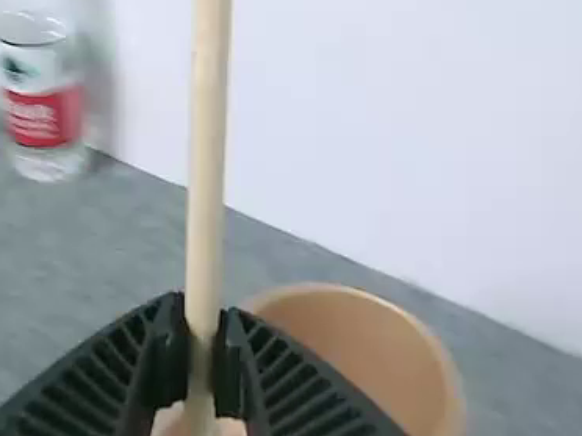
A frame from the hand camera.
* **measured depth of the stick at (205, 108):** 117 millimetres.
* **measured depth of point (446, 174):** 511 millimetres.
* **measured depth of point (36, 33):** 549 millimetres.
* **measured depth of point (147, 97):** 616 millimetres.
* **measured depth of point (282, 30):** 515 millimetres.
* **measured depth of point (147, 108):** 622 millimetres.
